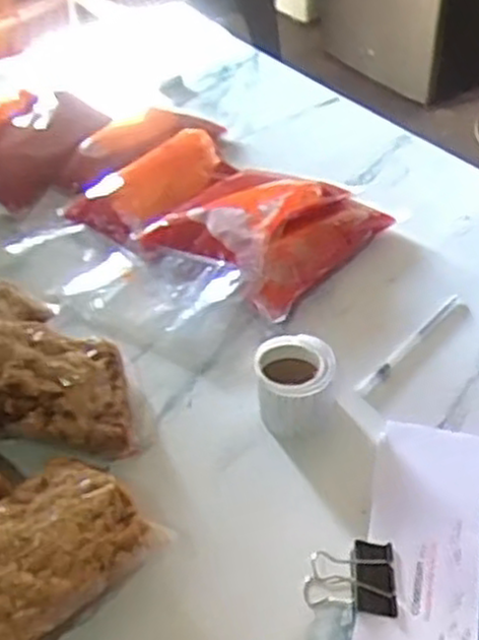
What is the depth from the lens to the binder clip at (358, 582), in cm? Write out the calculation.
Opposite edges: (303, 585), (396, 585)
Actual size across the line of sight ≈ 6.0 cm
Apparent size = 396 - 303 = 93 px
Focal length ≈ 780 px
Depth = focal length × actual size / apparent size = 780 × 6.0 / 93 = 50.3 cm
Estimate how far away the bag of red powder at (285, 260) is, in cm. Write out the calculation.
Opposite edges: (265, 317), (384, 212)
Actual size across the line of sight ≈ 15.2 cm
Apparent size = √((384 - 265)² + (317 - 212)²) = 159 px
Depth = focal length × actual size / apparent size = 780 × 15.2 / 159 = 74.6 cm
